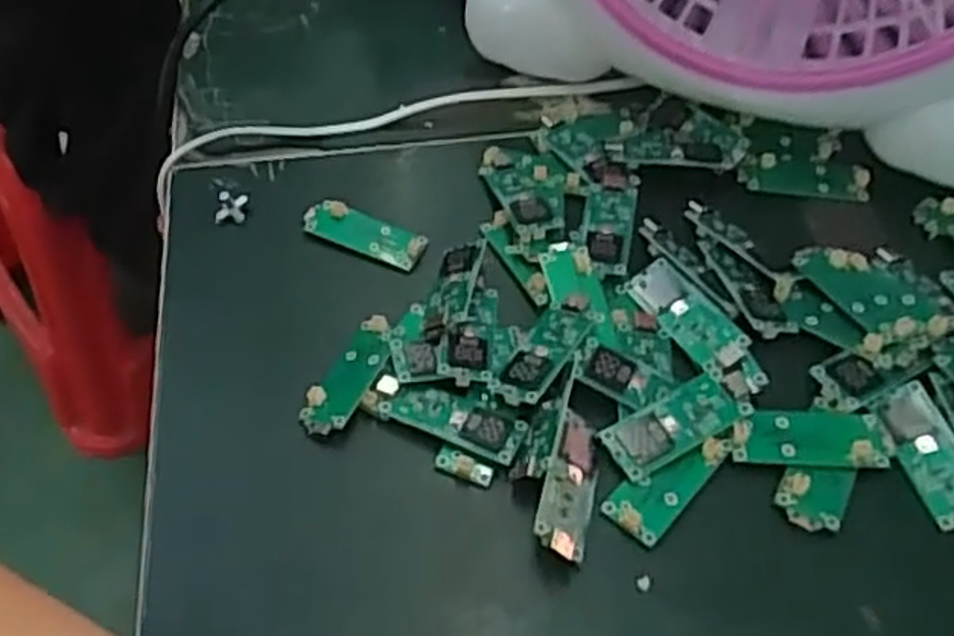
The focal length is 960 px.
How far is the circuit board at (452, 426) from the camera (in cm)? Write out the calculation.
Edges: (380, 401), (516, 454)
Real size ≈ 4.9 cm
Apparent size = √((516 − 380)² + (454 − 401)²) = 146 px
Distance = focal length × real size / apparent size = 960 × 4.9 / 146 = 32.2 cm
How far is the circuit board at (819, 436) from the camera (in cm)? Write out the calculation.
Edges: (734, 436), (887, 441)
Real size ≈ 4.9 cm
Apparent size = √((887 − 734)² + (441 − 436)²) = 153 px
Distance = focal length × real size / apparent size = 960 × 4.9 / 153 = 30.7 cm
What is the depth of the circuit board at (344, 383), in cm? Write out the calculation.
Edges: (385, 317), (308, 435)
Real size ≈ 5.0 cm
Apparent size = √((385 − 308)² + (435 − 317)²) = 141 px
Distance = focal length × real size / apparent size = 960 × 5.0 / 141 = 34.0 cm
